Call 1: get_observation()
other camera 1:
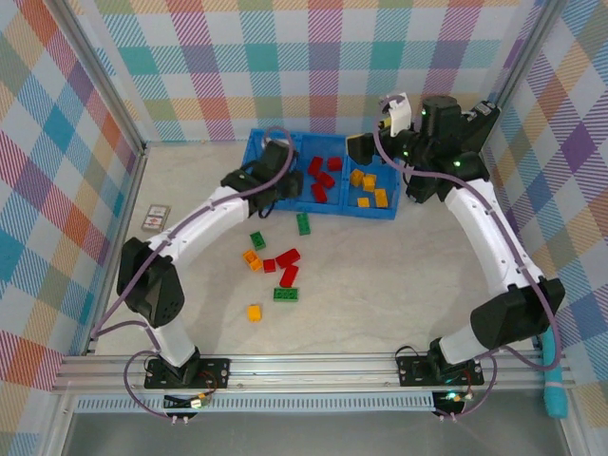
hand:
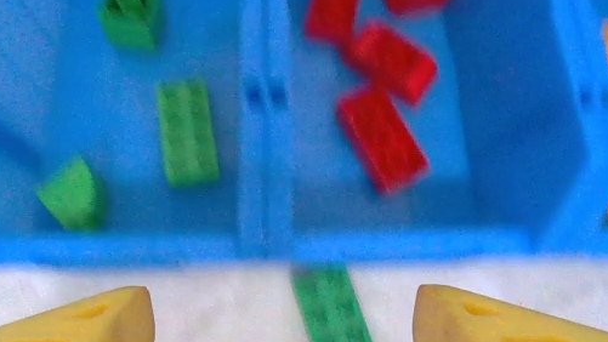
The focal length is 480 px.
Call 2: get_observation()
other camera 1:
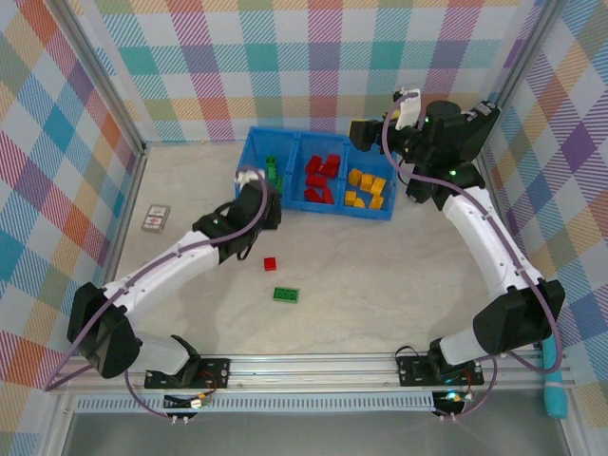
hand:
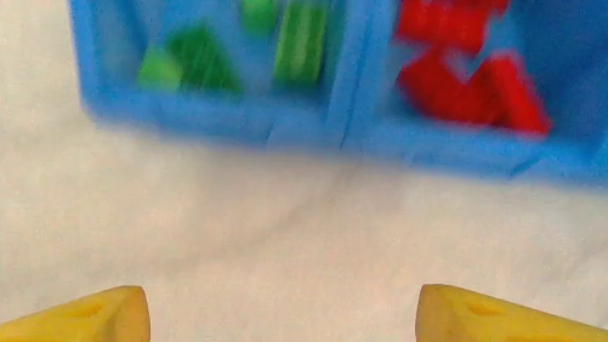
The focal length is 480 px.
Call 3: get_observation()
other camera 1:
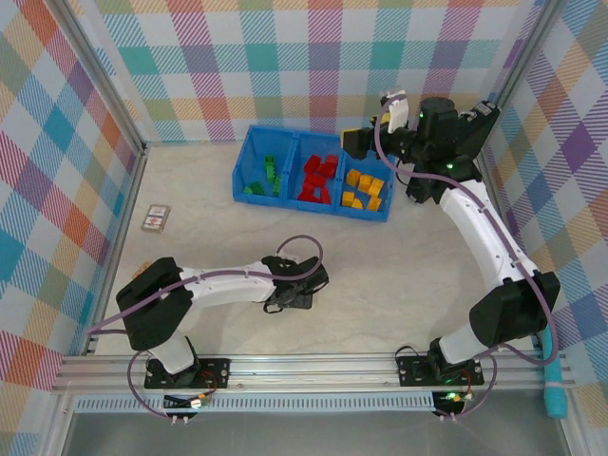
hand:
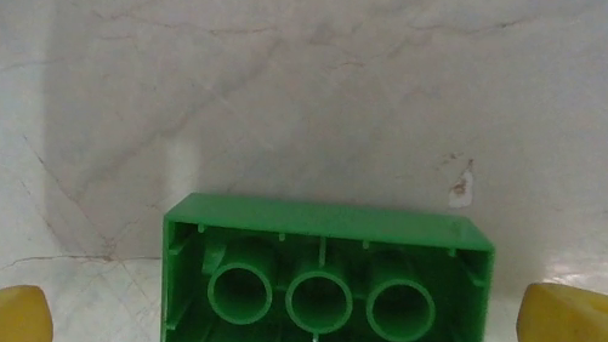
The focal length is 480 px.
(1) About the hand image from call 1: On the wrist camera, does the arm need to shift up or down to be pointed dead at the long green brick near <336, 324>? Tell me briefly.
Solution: Camera frame says down.
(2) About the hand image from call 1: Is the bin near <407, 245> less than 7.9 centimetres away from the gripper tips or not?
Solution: no
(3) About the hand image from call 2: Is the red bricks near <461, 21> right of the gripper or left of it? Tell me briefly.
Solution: The answer is right.
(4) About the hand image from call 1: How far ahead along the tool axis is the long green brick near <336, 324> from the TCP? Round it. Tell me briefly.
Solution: About 12 centimetres along the axis.
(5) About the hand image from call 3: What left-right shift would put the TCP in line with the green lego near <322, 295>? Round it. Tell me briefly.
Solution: Approximately 1 centimetre to the right.
